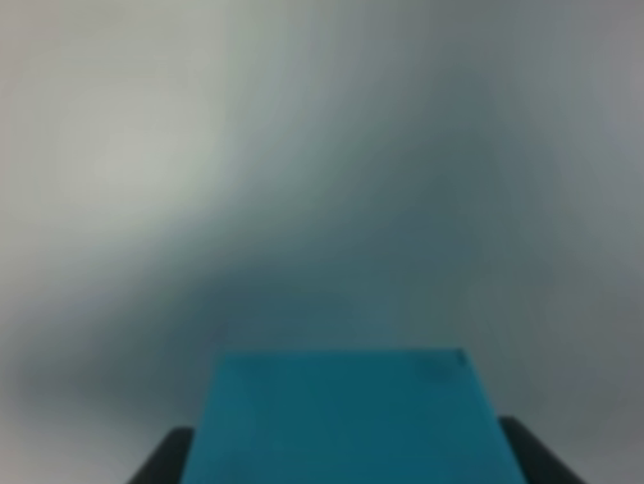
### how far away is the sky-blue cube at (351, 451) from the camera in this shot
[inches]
4.0

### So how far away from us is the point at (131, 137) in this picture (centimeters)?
13.5

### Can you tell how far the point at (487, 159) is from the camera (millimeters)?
136

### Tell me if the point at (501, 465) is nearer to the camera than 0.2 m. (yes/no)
yes

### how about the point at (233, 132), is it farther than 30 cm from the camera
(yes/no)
no

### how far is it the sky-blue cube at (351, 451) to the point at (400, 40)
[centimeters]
6.8

